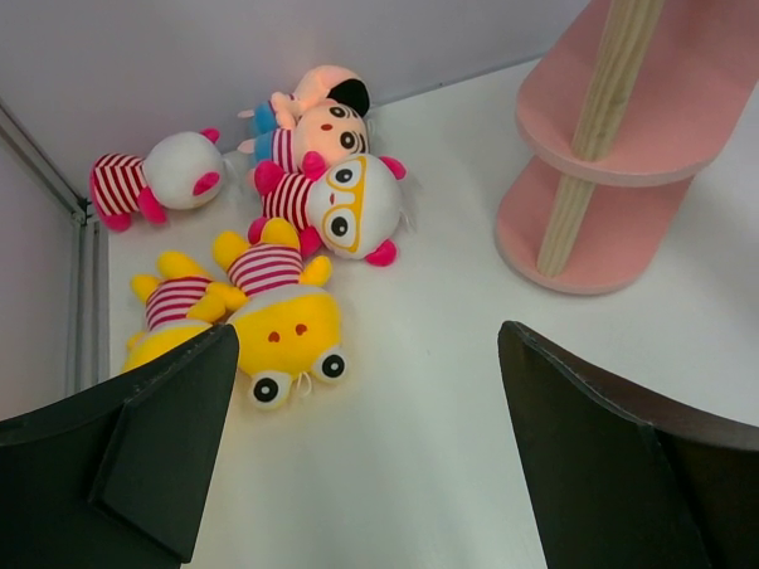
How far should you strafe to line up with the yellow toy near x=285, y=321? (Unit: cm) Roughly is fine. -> 8 centimeters left
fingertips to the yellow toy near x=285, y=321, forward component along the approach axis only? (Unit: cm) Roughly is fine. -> 19 centimeters
